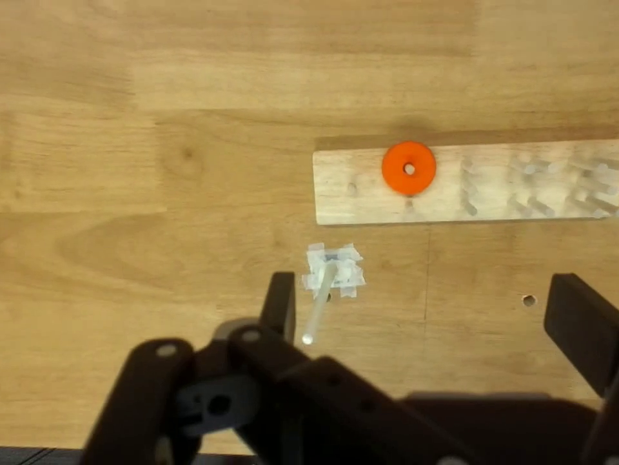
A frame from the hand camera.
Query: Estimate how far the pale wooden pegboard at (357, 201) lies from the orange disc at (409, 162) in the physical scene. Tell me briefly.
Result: Straight line: 4.9cm.
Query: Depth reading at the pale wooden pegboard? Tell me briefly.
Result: That's 35.7cm.
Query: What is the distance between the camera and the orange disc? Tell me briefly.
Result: Maybe 33.6cm.
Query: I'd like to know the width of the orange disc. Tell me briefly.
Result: 3.8cm or so.
